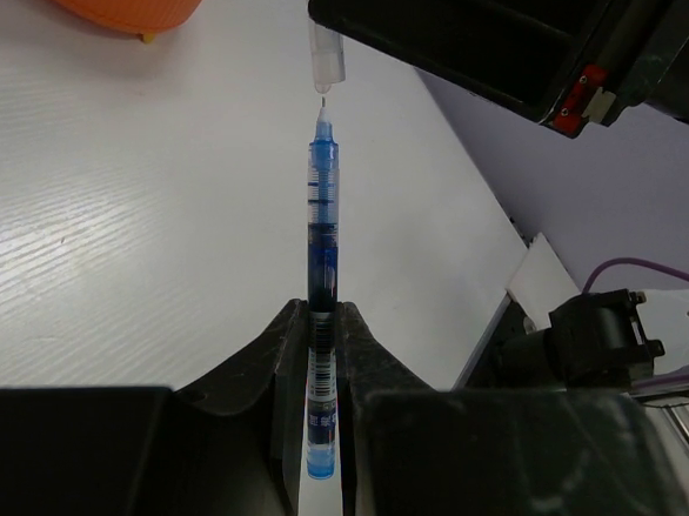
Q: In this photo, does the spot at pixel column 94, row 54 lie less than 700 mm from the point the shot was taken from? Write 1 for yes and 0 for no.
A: 1
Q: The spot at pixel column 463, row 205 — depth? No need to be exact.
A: Roughly 596 mm.
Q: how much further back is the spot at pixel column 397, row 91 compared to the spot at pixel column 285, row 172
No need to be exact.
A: Roughly 199 mm.
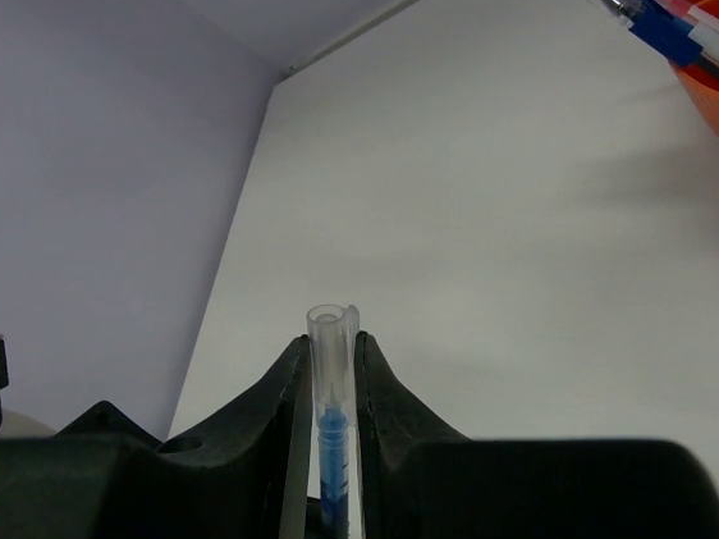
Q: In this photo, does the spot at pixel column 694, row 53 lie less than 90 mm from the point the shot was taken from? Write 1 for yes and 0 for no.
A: 0
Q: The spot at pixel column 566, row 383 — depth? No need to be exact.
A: Roughly 305 mm.
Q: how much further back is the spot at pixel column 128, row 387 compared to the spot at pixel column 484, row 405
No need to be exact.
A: Roughly 350 mm.
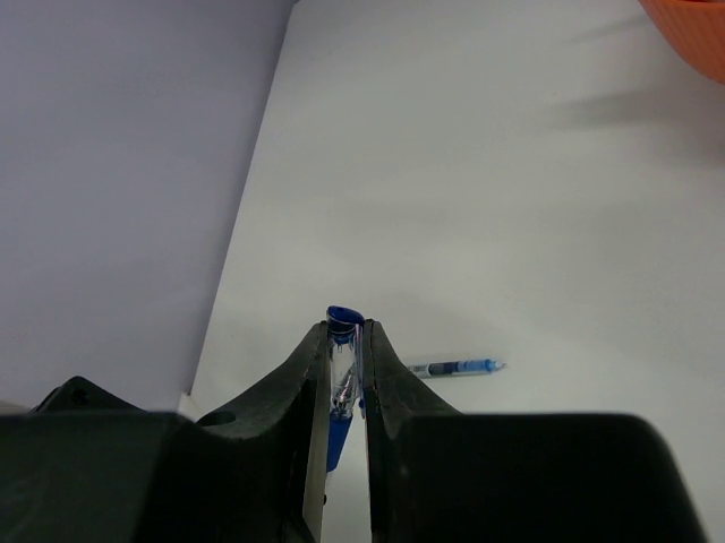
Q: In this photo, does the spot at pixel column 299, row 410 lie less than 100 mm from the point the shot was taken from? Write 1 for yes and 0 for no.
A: 1
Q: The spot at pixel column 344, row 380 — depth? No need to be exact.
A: Roughly 151 mm.
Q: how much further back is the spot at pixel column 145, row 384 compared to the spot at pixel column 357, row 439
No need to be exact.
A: Roughly 333 mm.
